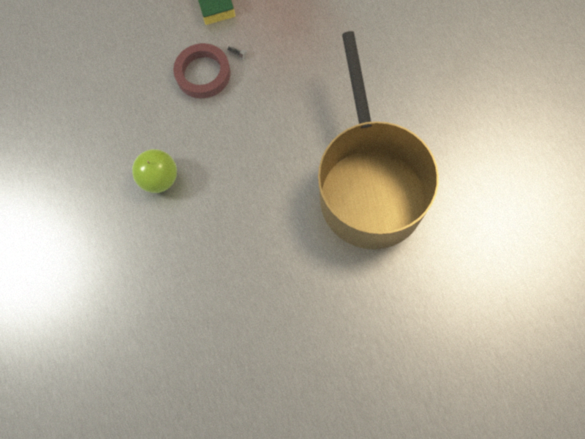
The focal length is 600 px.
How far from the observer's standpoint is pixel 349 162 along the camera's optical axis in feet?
3.685

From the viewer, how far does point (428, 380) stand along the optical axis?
39.57 inches

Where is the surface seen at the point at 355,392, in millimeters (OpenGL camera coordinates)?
(106, -291, -1005)

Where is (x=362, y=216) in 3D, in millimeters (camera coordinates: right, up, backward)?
(128, 6, -1091)

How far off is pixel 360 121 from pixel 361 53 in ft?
0.770

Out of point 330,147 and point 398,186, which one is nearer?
point 330,147

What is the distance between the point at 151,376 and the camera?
1027 millimetres

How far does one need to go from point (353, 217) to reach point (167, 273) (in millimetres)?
352

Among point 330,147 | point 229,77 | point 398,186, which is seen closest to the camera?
point 330,147

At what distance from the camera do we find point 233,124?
3.808 feet

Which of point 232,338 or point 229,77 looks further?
point 229,77

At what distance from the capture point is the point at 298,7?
1.233 m

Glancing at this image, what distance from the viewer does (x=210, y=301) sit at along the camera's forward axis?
1061 millimetres

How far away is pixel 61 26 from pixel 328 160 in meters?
0.648

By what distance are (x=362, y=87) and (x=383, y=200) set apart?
209mm

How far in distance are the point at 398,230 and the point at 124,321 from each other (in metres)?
0.504

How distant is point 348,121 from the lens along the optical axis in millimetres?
1153

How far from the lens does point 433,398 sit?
39.23 inches

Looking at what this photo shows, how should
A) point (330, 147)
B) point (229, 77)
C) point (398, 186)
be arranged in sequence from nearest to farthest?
point (330, 147)
point (398, 186)
point (229, 77)

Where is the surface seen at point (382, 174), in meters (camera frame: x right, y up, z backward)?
(0.168, 0.084, -1.113)

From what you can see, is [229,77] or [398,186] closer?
[398,186]

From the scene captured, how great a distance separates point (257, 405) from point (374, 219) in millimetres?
386

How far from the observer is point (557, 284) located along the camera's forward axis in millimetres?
1043
